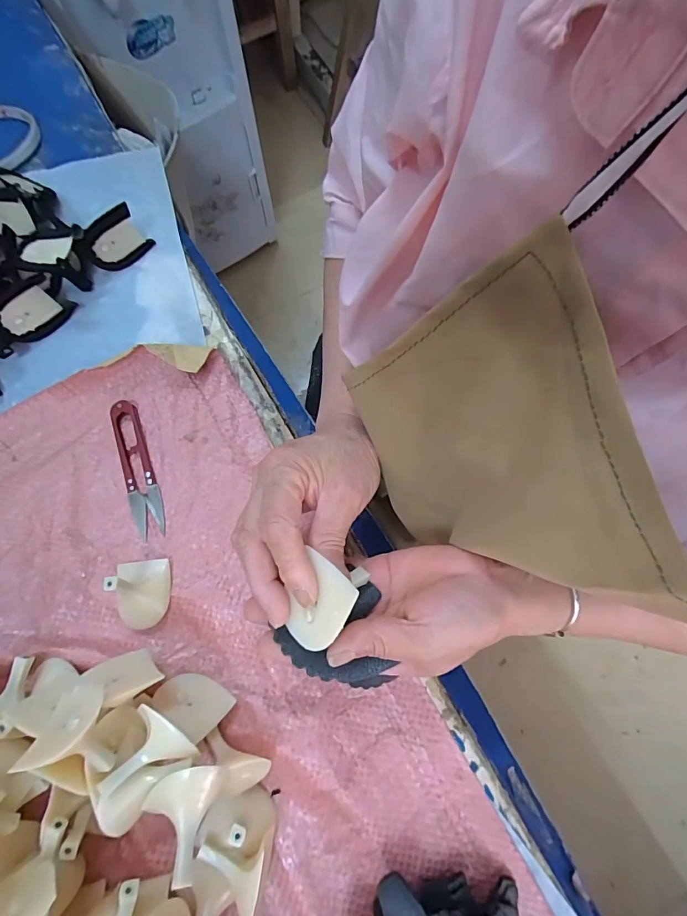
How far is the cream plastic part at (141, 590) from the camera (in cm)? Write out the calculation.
Edges: (137, 561), (137, 630)
Actual size ≈ 5.0 cm
Apparent size = 630 - 561 = 69 px
Focal length ≈ 420 px
Distance from the camera = focal length * actual size / apparent size = 420 * 5.0 / 69 = 30.4 cm
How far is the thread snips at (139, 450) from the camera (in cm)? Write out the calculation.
Edges: (116, 402), (146, 540)
Actual size ≈ 11.6 cm
Apparent size = sqrt((146 - 116)^2 + (540 - 402)^2) = 141 px
Distance from the camera = focal length * actual size / apparent size = 420 * 11.6 / 141 = 34.6 cm
